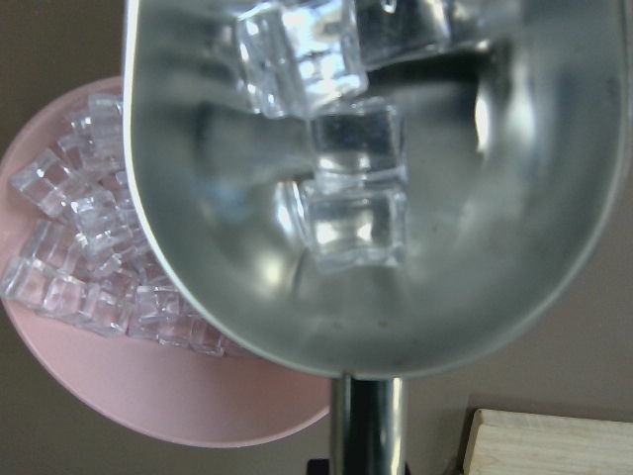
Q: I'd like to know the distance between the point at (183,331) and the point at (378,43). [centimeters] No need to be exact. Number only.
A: 22
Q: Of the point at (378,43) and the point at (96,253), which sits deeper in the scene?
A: point at (96,253)
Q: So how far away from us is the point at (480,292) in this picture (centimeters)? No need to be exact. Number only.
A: 10
